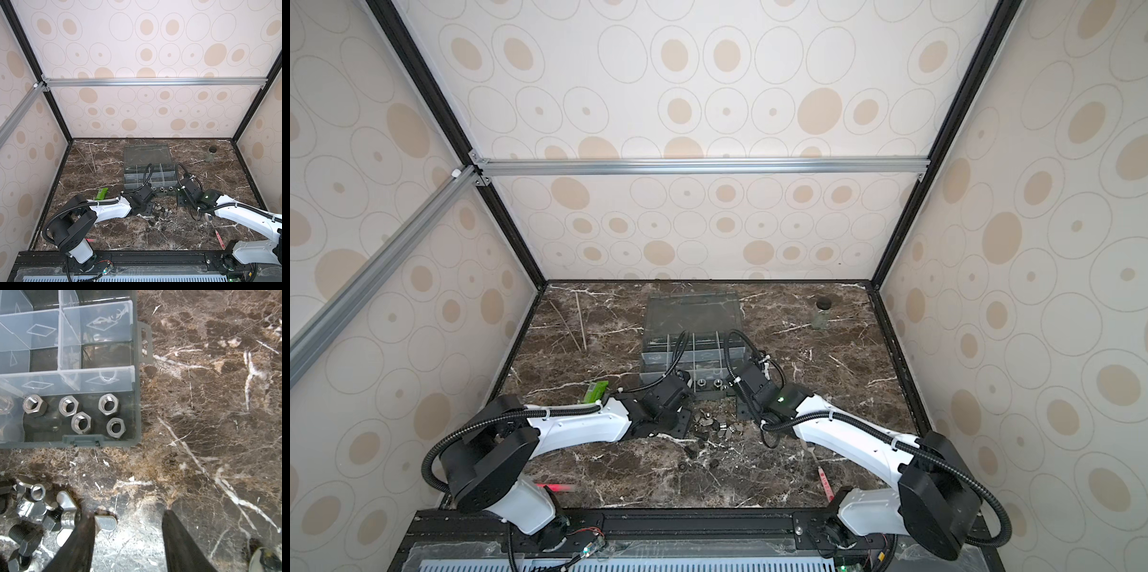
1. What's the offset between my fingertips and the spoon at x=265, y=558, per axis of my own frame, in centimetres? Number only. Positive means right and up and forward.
13.1, -8.4, 2.0
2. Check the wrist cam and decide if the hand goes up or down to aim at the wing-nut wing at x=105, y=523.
down
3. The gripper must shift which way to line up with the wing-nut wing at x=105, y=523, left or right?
left
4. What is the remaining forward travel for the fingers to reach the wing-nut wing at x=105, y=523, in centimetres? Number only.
5.3
